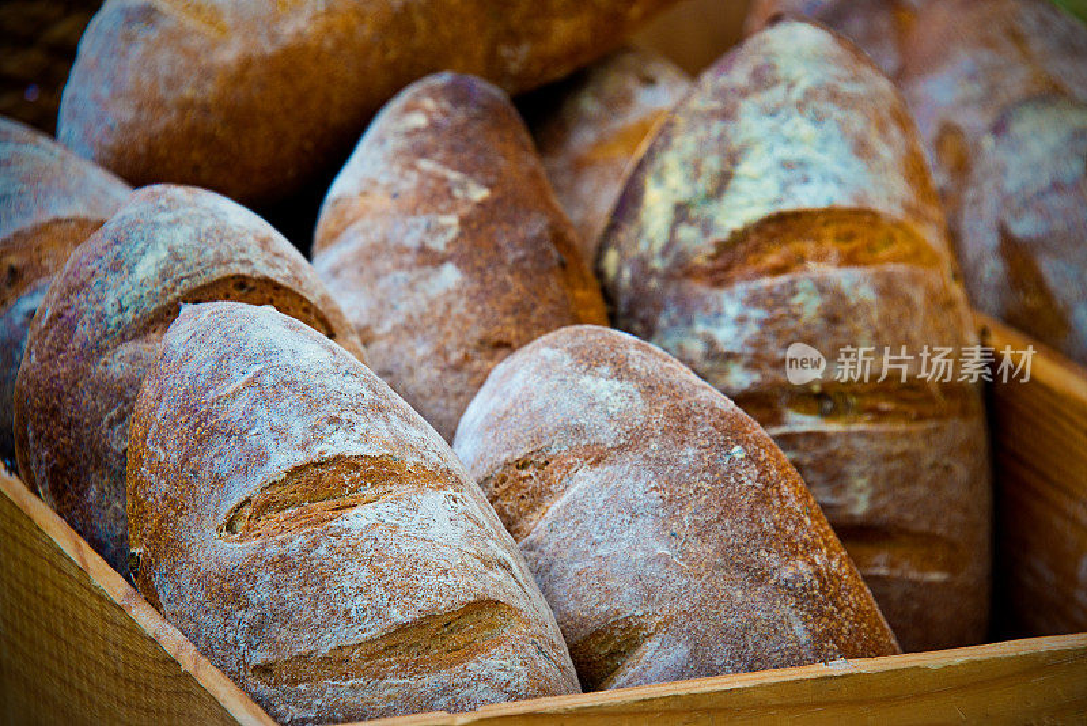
> Let's figure out how wide the round bread loaf at [834, 292] is. I need it in cm. Roughly is fine. Leave out the unit.
11
> the depth at the round bread loaf at [834, 292]? I need it in cm. Roughly is fine. Leave out the unit.
56
